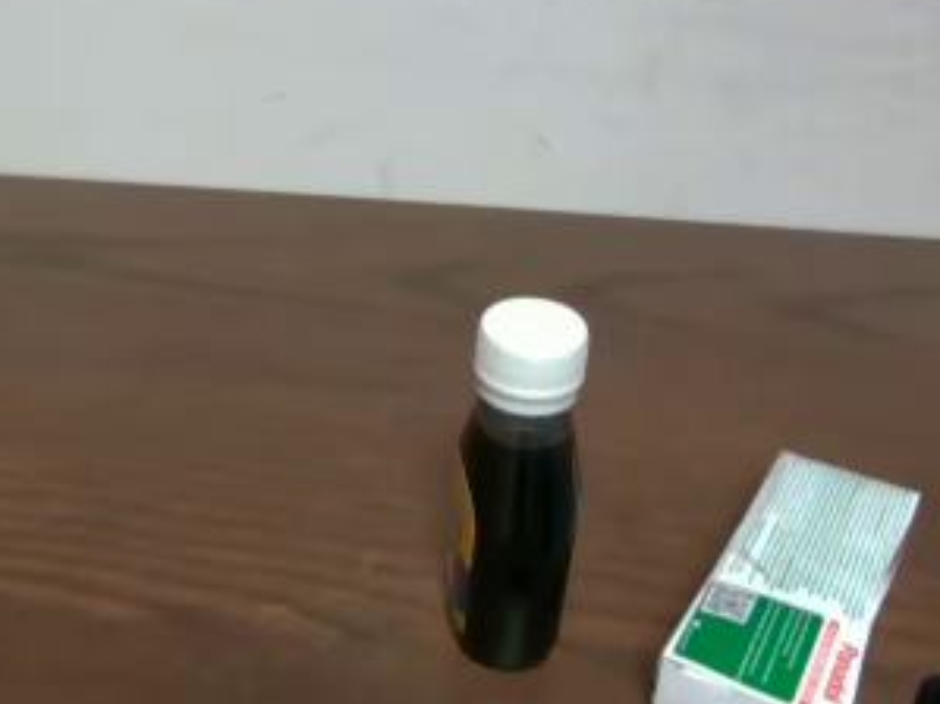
Question: is the white cap thinner than 0.011 meters across
Answer: No.

Question: Where along the depth axis is the white cap, counting from the camera (meters)?
Answer: 0.269 meters.

Question: How far does the camera sit from the white-and-green box (meters)?
Answer: 0.284 meters.

